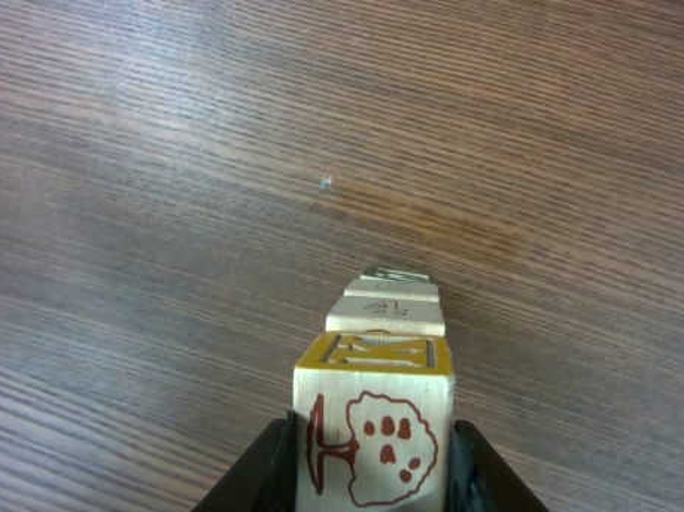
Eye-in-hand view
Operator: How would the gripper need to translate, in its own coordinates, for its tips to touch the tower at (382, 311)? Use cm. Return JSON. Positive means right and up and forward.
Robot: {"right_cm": 0.2, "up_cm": 0.5, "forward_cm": 4.3}
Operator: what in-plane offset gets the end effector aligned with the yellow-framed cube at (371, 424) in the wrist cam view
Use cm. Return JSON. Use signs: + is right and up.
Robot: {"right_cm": 0.0, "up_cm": 0.7}
